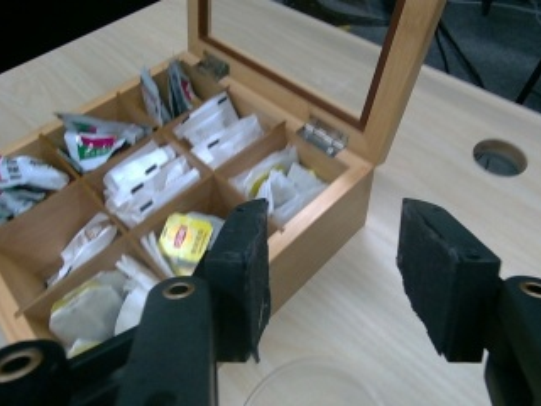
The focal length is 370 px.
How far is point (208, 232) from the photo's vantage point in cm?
24.8

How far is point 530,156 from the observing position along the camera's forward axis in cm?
33.3

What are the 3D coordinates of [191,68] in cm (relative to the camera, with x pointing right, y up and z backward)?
(-7.2, 12.5, -34.9)

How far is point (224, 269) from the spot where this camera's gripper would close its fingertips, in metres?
0.048

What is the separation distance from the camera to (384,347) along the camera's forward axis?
24.9 centimetres

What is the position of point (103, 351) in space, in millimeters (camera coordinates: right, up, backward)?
(-29, -26, -66)

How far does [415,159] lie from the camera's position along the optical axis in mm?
348

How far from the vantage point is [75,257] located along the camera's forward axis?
0.254 m

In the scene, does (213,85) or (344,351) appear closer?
(344,351)

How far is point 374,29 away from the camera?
22.6 cm

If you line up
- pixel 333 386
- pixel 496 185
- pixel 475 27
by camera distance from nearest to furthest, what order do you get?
pixel 333 386 → pixel 496 185 → pixel 475 27

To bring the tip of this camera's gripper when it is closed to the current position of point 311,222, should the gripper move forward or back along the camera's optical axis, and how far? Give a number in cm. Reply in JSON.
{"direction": "forward", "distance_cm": 11.9}

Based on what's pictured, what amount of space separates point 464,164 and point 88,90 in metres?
0.441

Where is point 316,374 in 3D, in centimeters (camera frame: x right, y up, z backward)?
(2.1, -7.8, -16.6)

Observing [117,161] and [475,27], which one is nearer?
[117,161]

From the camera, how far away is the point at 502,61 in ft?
4.566

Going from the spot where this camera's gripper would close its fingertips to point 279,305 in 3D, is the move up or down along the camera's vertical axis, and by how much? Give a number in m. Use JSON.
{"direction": "down", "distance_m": 0.069}

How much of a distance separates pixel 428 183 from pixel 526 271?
4.23 inches

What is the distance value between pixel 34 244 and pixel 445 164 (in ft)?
1.146

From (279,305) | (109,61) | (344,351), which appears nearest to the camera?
(344,351)

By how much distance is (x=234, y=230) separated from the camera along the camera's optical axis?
8.5 centimetres

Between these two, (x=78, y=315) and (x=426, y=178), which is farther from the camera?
(x=426, y=178)

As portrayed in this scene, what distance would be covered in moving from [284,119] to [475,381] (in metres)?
0.229

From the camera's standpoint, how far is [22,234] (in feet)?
0.881

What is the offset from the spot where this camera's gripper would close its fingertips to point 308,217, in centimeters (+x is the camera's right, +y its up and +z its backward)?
(0.6, -0.3, -12.1)

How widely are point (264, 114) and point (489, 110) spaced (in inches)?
10.00

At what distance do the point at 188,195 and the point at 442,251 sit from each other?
20.5cm
